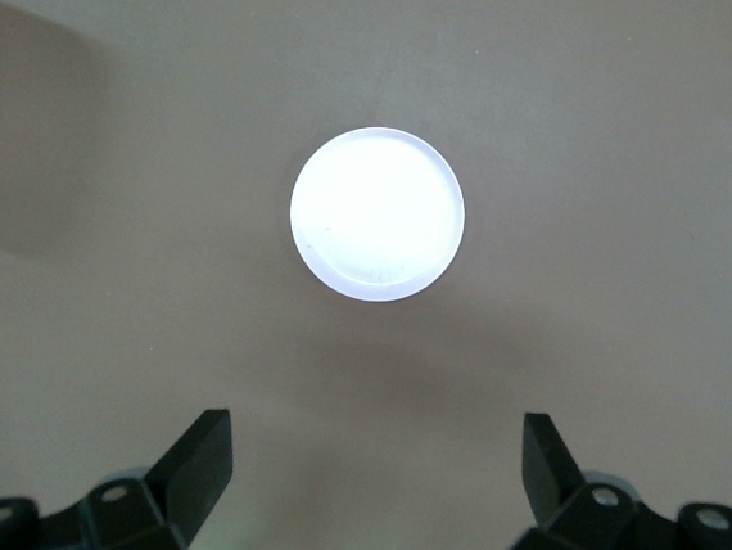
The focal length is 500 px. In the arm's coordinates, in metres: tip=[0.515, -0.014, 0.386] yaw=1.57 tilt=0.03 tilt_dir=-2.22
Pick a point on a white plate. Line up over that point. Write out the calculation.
White plate: pixel (376, 213)
Going straight down, the gripper lands at: (409, 263)
Offset right in the picture ≈ -0.035 m
Offset up in the picture ≈ 0.055 m
Picture right, in the arm's axes = (cos(yaw), sin(yaw)) = (cos(1.57), sin(1.57)) = (0.001, 1.000)
Picture up, in the arm's axes = (-sin(yaw), cos(yaw)) = (-1.000, 0.001)
Move = offset right × picture right + offset up × picture up = -0.035 × (0.001, 1.000) + 0.055 × (-1.000, 0.001) = (-0.055, -0.035) m
Goal = tip + move = (0.515, -0.014) + (-0.055, -0.035) = (0.460, -0.049) m
Distance to move = √((-0.055)² + (-0.035)²) = 0.065 m
Lined up before moving (within 0.02 m)? 0.065 ≥ 0.02, so no
